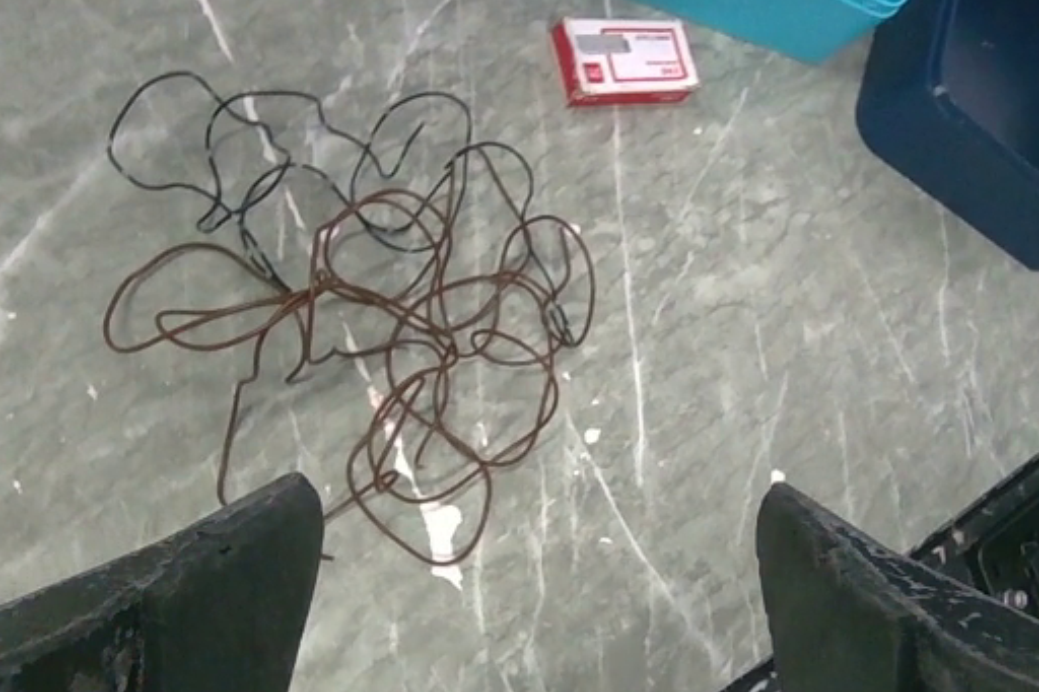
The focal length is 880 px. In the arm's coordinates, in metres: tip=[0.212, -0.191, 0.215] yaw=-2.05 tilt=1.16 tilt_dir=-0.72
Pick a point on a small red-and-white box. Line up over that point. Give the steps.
Small red-and-white box: at (626, 57)
Where the gripper would land: (289, 533)
Gap right in the picture ≈ 0.133 m
Gap up in the picture ≈ 0.227 m
Picture right, in the arm's axes = (cos(yaw), sin(yaw)) = (cos(-2.05), sin(-2.05)) = (-0.461, -0.887)
Picture up, in the arm's axes = (-sin(yaw), cos(yaw)) = (0.887, -0.461)
Move = gap right × picture right + gap up × picture up = 0.133 × (-0.461, -0.887) + 0.227 × (0.887, -0.461) = (0.140, -0.223) m
Target = tip + move = (0.212, -0.191) + (0.140, -0.223) = (0.352, -0.414) m
Distance to move = √(0.140² + (-0.223)²) = 0.263 m
Lined up before the move (within 0.02 m)? 0.263 ≥ 0.02, so no
